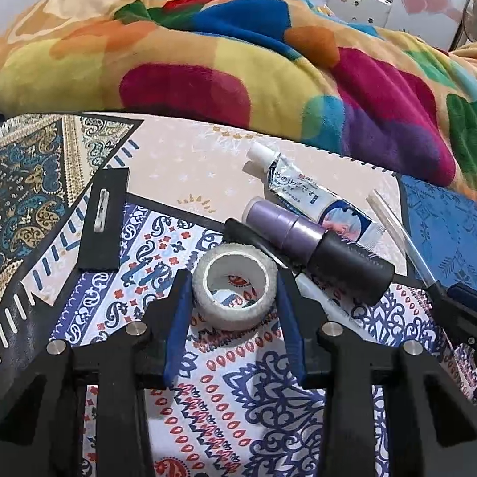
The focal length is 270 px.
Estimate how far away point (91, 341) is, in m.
0.107
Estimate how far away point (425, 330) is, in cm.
12.4
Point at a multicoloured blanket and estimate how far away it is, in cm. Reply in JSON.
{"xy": [461, 121], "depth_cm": 24.2}
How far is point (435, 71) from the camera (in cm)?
26.5
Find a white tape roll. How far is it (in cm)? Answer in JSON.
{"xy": [233, 278], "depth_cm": 13.1}
